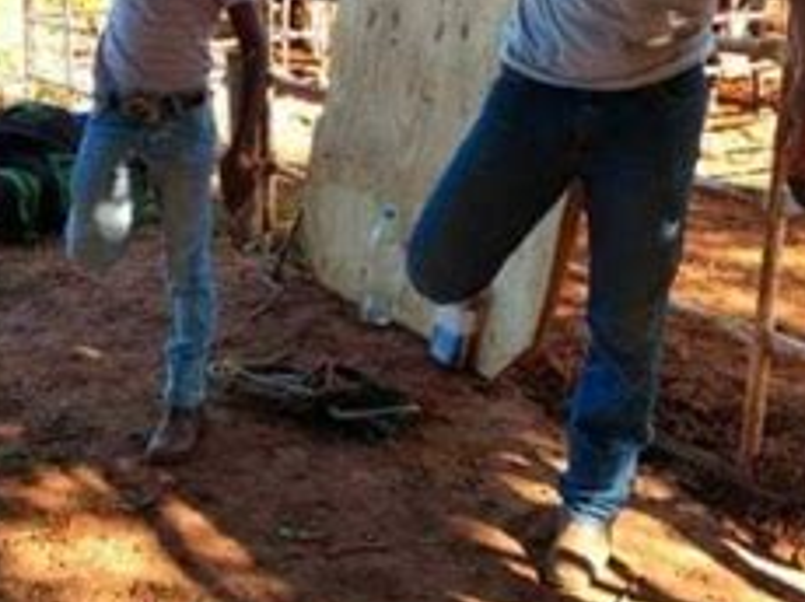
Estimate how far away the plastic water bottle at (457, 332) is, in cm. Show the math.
Opposite edges: (453, 304), (453, 369)
Real size ≈ 22.0 cm
Size in pixels = 369 - 304 = 65 px
Focal length ≈ 1300 px
Depth = focal length × real size / size in pixels = 1300 × 22.0 / 65 = 440.0 cm
